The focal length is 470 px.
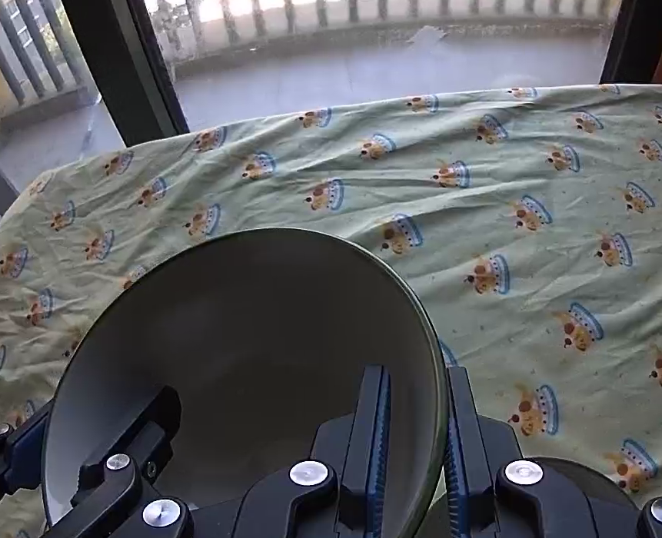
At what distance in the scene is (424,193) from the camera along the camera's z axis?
0.411m

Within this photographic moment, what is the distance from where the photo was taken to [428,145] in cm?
44.4

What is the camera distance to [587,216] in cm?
37.4

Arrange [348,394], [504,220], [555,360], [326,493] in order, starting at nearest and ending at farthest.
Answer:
1. [326,493]
2. [348,394]
3. [555,360]
4. [504,220]

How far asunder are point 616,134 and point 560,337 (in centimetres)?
26.4

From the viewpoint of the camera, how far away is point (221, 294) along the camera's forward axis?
14.9cm

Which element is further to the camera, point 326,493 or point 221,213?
point 221,213

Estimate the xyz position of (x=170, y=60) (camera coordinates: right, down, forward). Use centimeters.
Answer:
(-25.0, -30.5, 63.3)

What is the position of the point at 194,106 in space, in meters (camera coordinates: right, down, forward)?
(-0.224, -0.253, 0.702)

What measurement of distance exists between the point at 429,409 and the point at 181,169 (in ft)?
1.418

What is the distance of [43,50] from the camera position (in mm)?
1867

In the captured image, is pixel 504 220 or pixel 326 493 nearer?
pixel 326 493

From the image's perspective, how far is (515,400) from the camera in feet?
0.976

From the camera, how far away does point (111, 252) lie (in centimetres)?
42.6

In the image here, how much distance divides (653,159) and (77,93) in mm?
2363

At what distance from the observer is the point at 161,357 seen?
0.487ft

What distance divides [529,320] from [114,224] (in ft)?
1.299

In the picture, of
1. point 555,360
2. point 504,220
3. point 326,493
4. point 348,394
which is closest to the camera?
point 326,493

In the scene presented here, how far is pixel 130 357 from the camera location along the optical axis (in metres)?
0.146

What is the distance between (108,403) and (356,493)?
0.342ft

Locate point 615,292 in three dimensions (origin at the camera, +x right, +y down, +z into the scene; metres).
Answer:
(0.225, 0.020, 0.328)

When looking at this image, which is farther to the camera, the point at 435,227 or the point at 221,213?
the point at 221,213

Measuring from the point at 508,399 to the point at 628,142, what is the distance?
1.061ft
